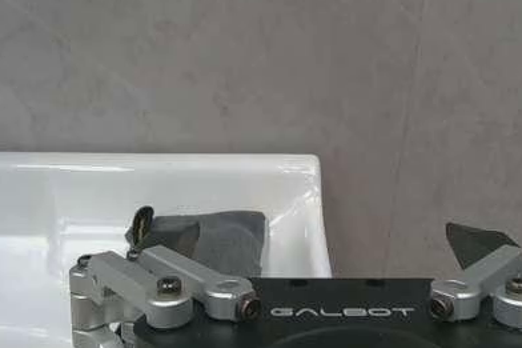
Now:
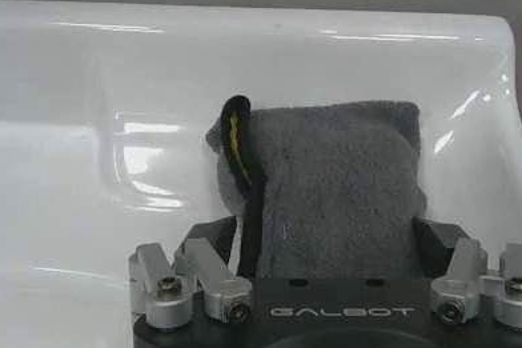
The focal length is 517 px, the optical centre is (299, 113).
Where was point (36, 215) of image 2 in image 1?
out of view
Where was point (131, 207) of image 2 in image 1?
[65, 287]
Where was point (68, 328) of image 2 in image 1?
out of view
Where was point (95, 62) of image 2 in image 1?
[49, 190]
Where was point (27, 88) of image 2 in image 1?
[0, 210]
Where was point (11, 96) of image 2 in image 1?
out of view
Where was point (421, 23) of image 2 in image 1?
[262, 160]
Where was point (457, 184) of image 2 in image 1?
[281, 261]
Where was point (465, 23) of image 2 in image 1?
[291, 159]
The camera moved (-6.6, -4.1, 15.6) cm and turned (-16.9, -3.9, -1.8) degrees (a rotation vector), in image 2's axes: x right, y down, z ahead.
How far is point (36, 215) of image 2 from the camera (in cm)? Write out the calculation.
Same point in image 1: out of view, so can't triangulate
Depth by eye ≈ 26.1 cm
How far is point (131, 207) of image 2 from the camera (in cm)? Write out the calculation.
Same point in image 1: (65, 287)
Lens distortion: small
Corrected for the turn = (65, 287) rotated by (16.9, 3.9, 1.8) degrees = (114, 120)
Parallax in y = 120 − 207 = -87 px
Pixels from centre = 120 − 113 = 7 px
Depth = (focal length × move down − pixels from centre × move ahead) / parallax = (517 × (-4.1) − 7 × 15.6) / (-87) = (-2119.7 − 109.2) / (-87) = -2228.9 / (-87) = 25.6 cm
